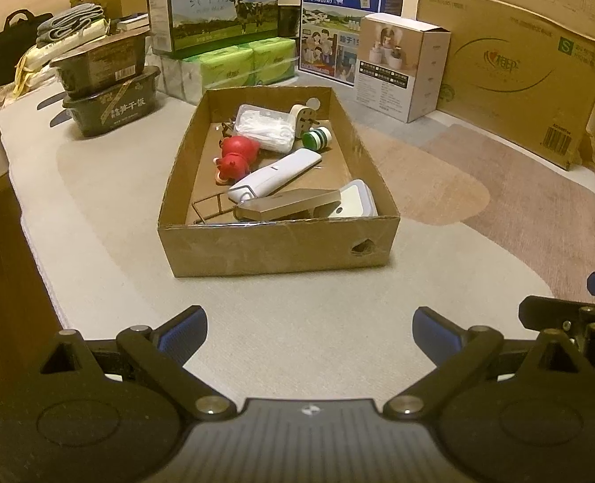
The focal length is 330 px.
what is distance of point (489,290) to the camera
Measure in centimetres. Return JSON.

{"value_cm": 30.4}

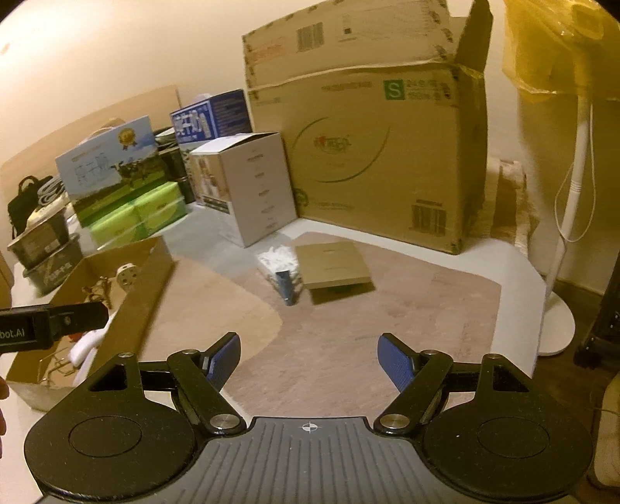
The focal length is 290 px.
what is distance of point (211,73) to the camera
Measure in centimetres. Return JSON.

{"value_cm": 133.2}

